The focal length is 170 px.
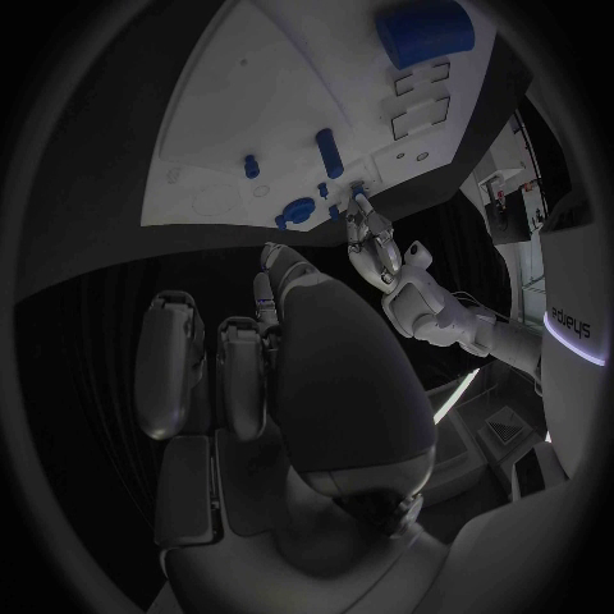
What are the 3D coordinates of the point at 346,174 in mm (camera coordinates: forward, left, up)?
(226, -65, 159)

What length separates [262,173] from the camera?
161 millimetres

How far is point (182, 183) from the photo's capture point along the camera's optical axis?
13.4 centimetres

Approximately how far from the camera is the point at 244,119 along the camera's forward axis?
0.093 meters

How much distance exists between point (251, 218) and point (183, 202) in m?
0.130

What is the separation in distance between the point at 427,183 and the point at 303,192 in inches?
13.46

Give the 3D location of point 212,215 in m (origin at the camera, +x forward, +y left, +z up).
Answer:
(0.218, 0.133, 0.106)

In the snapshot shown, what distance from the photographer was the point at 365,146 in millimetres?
180

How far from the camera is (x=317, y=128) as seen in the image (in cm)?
12.3

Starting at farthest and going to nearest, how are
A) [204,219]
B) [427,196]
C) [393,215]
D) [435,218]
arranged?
[435,218], [393,215], [427,196], [204,219]

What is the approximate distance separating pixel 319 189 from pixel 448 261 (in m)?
1.324

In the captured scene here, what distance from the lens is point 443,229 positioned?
101.4 cm

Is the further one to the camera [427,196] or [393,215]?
[393,215]

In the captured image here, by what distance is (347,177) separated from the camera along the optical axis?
0.768 ft

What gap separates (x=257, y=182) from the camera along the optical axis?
0.192 metres

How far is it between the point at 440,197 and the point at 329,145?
606 millimetres

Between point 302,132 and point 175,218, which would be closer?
point 302,132

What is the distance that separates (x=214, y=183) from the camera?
160 millimetres

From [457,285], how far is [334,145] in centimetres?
145.3

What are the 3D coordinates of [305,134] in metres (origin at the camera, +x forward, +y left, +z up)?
(0.127, -0.002, 0.125)

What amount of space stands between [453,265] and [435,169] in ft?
3.781

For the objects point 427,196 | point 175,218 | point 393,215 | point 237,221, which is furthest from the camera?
point 393,215

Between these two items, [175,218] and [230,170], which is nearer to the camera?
[230,170]
